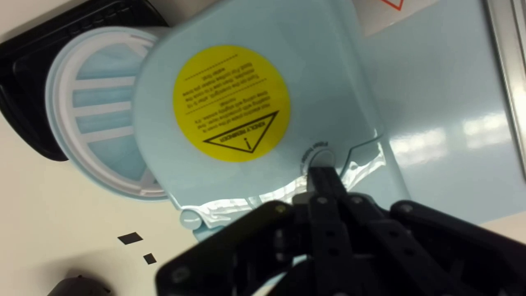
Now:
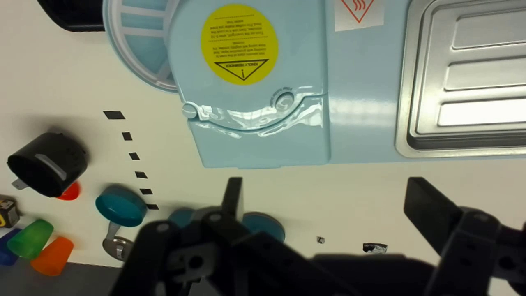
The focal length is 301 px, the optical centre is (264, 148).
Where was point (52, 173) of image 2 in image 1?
out of view
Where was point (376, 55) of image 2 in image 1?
[445, 49]
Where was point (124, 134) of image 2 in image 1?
[146, 257]
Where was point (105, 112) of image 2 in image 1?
[120, 238]
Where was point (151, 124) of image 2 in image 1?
[172, 237]
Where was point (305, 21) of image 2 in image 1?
[316, 36]
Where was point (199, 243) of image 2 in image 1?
on the gripper
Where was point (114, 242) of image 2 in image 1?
out of view
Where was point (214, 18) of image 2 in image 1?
[184, 79]
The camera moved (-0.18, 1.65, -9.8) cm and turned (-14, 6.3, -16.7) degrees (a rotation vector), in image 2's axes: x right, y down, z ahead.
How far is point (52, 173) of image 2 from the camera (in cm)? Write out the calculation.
Match in image 1: out of view, so can't triangulate
Depth ≈ 57.2 cm
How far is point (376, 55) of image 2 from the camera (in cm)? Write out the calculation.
Match in image 1: (445, 49)
Lens distortion: small
With the camera's turn undone = (445, 49) rotated by (14, -6.3, 16.7) degrees = (448, 26)
Shift in x = 448 - 376 = 72 px
Pixels from centre = 448 - 264 = 184 px
Depth = (focal length × move right - pixels from centre × move ahead) / shift = (301 × (-0.18) - 184 × (-9.8)) / 72 = (-54.18 - (-1803.2)) / 72 = 1749.02 / 72 = 24.3 cm
